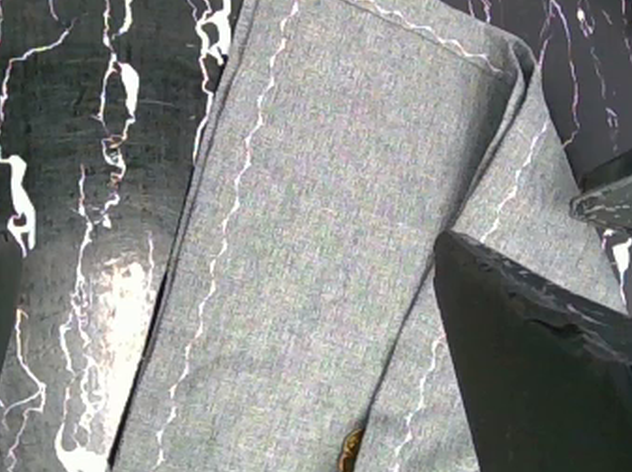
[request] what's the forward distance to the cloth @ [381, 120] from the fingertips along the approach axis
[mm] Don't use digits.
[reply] two hundred eleven millimetres
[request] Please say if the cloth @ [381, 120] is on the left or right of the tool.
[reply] right
